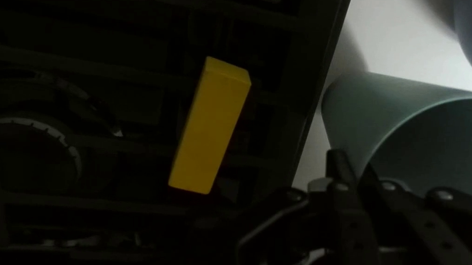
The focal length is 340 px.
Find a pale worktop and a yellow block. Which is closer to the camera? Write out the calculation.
Pale worktop: at (391, 21), depth ≈ 25.4 cm
Yellow block: at (210, 126), depth ≈ 19.7 cm
Compare the depths: 19.7 < 25.4
Answer: yellow block
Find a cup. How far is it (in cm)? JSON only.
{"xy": [431, 137], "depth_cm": 21.2}
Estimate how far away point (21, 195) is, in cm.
24.4
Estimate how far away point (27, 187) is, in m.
0.254
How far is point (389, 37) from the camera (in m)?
0.260
